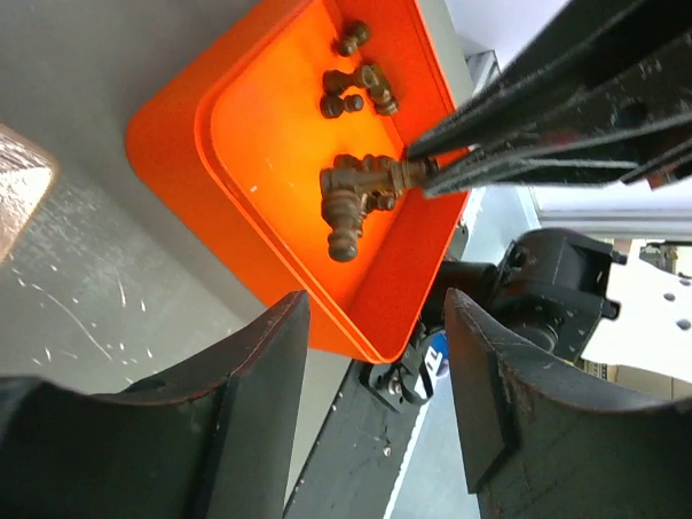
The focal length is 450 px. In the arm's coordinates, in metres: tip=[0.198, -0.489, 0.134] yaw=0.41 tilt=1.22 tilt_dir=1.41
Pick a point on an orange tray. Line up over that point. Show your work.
Orange tray: pixel (233, 143)
Where the gripper would land: (180, 290)
Error right in the image ≈ 0.025 m
Error up in the image ≈ 0.076 m
Image right, in the arm's axes = (cos(yaw), sin(yaw)) = (cos(0.41), sin(0.41)) = (0.917, 0.399)
Image up, in the arm's axes = (-sin(yaw), cos(yaw)) = (-0.399, 0.917)
Move = error right × image right + error up × image up = 0.025 × (0.917, 0.399) + 0.076 × (-0.399, 0.917) = (-0.007, 0.080) m
Target = tip + move = (0.198, -0.489) + (-0.007, 0.080) = (0.191, -0.409) m
Distance to move = √((-0.007)² + 0.080²) = 0.080 m
Lined up already (within 0.02 m)? 0.080 ≥ 0.02, so no
